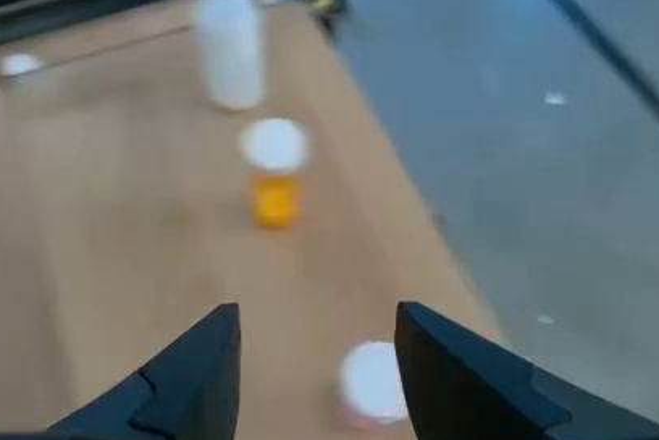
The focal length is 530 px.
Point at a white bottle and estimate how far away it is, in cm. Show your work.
Location: (228, 21)
Opposite edges: (199, 52), (262, 47)
Size in pixels = sqrt((262 - 199)^2 + (52 - 47)^2) = 63 px
Physical size ≈ 3.3 cm
Depth = focal length * physical size / size in pixels = 530 * 3.3 / 63 = 27.8 cm
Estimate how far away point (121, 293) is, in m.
0.26
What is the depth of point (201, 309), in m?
0.25
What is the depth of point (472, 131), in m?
1.54
